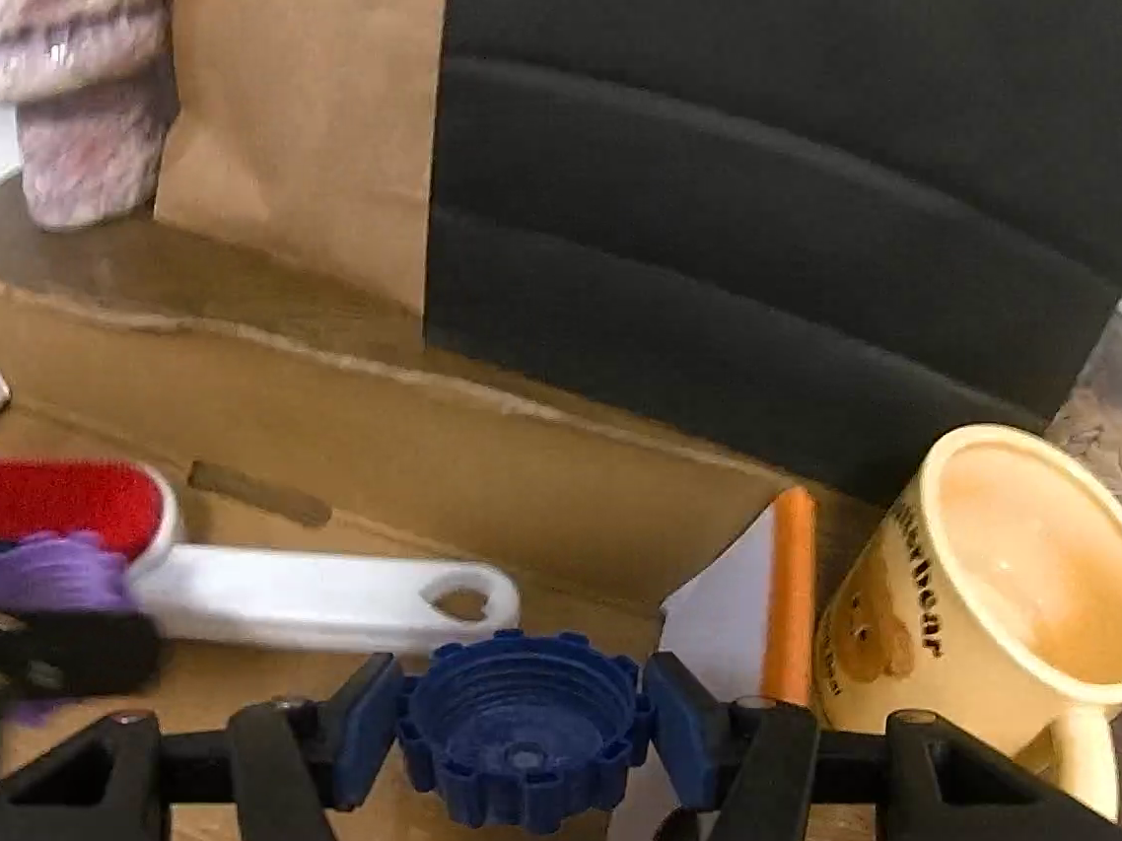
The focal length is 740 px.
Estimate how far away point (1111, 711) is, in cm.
13.4
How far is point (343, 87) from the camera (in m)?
0.282
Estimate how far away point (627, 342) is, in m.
0.279
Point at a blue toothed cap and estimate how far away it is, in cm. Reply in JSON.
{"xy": [525, 731], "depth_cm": 12.7}
